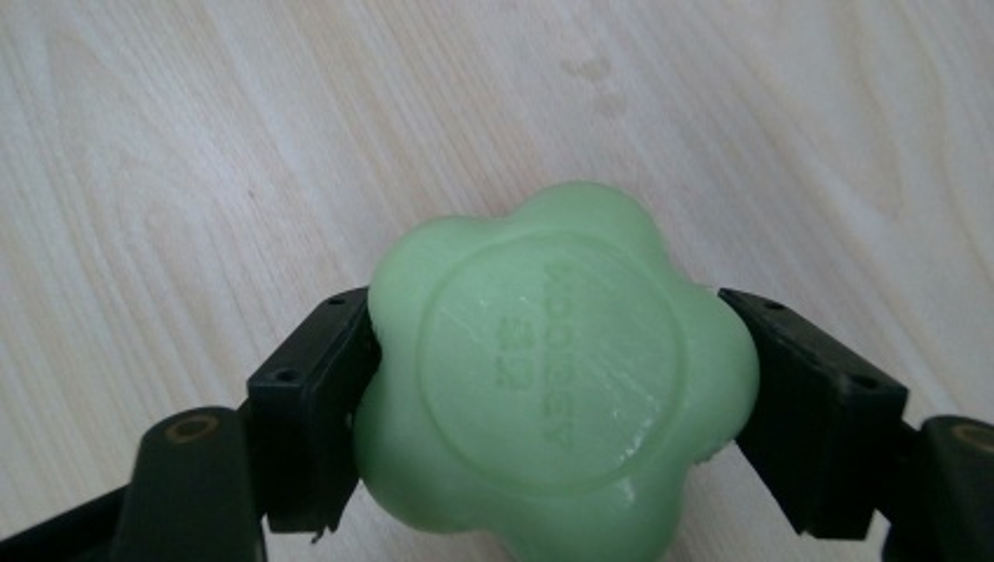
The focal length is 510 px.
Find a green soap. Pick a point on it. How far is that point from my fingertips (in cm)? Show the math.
Where the fingertips would meet: at (536, 310), depth ≈ 11.2 cm
Green soap: at (568, 378), depth ≈ 6.8 cm
Ahead = object depth − fingertip depth = 6.8 − 11.2 = -4.4 cm
Right of the fingertips ≈ 0.1 cm
Down from the fingertips ≈ 0.7 cm
Distance = √(ahead² + right² + down²) = √((-4.4)² + 0.1² + 0.7²) = 4.5 cm
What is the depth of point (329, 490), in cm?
7.1
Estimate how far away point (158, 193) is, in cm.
13.0
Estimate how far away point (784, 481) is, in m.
0.076
